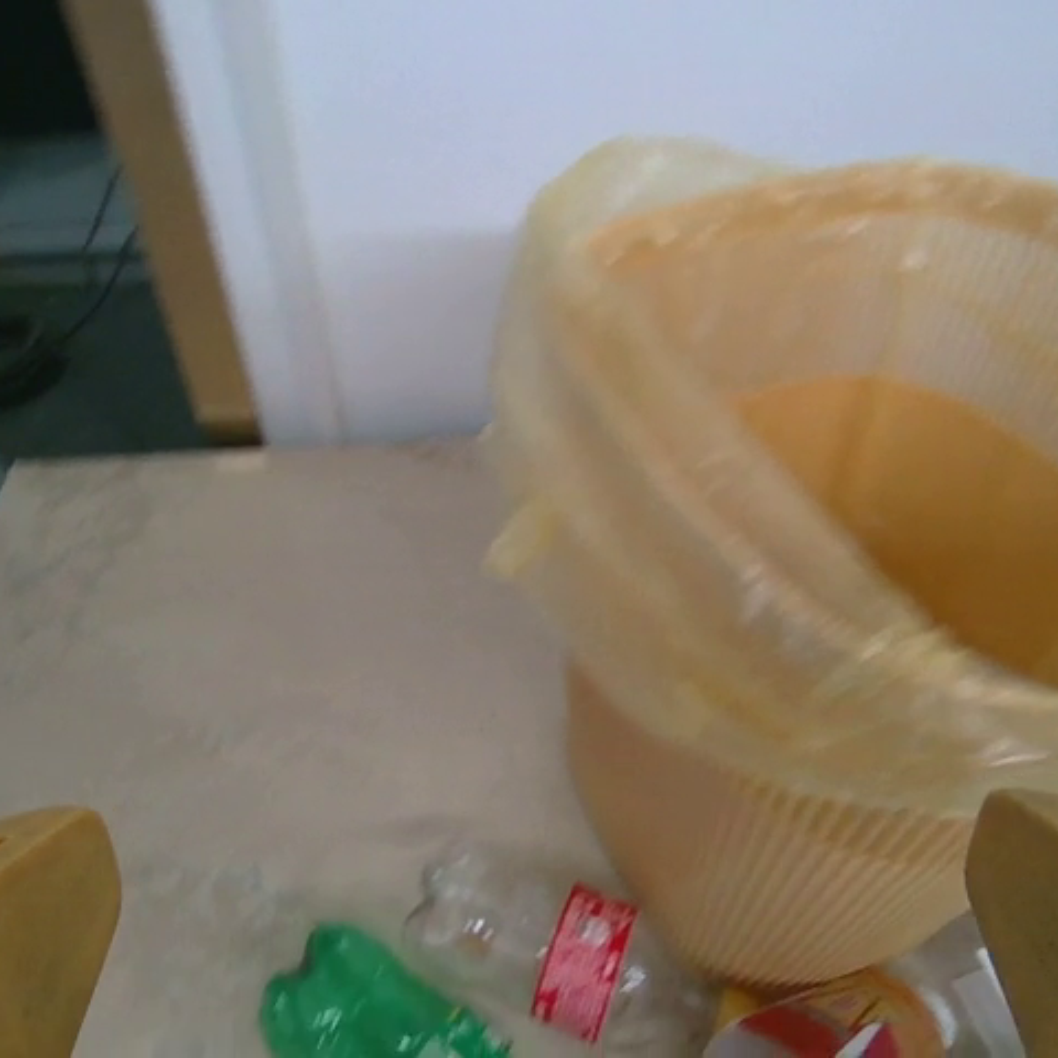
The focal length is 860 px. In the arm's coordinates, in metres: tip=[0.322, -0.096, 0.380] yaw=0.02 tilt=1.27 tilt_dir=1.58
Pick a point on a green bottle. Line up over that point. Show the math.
Green bottle: pixel (360, 1010)
Going straight down, the gripper lands: below the picture
Error right in the picture ≈ -0.062 m
Error up in the picture ≈ 0.078 m
Picture right, in the arm's axes = (cos(yaw), sin(yaw)) = (cos(0.02), sin(0.02)) = (1.000, 0.020)
Picture up, in the arm's axes = (-sin(yaw), cos(yaw)) = (-0.020, 1.000)
Move = error right · picture right + error up · picture up = -0.062 · (1.000, 0.020) + 0.078 · (-0.020, 1.000) = (-0.064, 0.077) m
Target = tip + move = (0.322, -0.096) + (-0.064, 0.077) = (0.258, -0.019) m
Distance to move = √((-0.064)² + 0.077²) = 0.100 m
Lined up before moving (within 0.02 m)? 0.100 ≥ 0.02, so no
